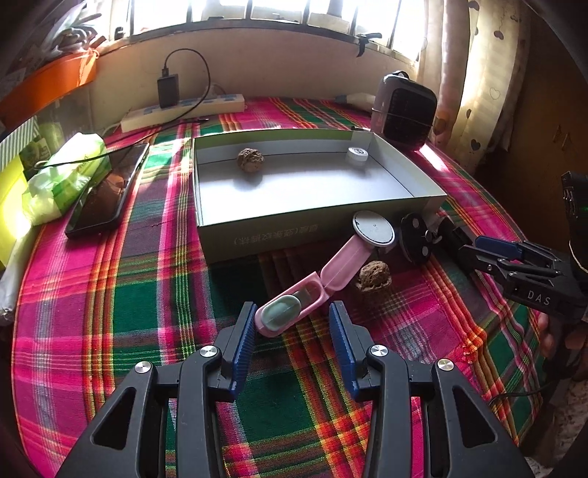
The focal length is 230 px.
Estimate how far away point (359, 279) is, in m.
0.134
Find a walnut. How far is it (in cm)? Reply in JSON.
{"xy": [374, 275], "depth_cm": 13.2}
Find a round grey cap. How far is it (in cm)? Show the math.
Pixel: (373, 230)
Edges: (354, 214), (393, 244)
Span in pixels = √((393 - 354)² + (244 - 214)²) = 49 px
Actual span ≈ 3.4 cm
Distance = focal length · actual span / span in pixels = 230 · 3.4 / 49 = 16.0 cm
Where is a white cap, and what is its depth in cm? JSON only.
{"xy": [356, 154], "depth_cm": 25.1}
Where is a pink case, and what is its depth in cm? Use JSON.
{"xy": [294, 311], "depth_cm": 11.3}
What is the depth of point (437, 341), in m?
0.131
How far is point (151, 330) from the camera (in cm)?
11.4
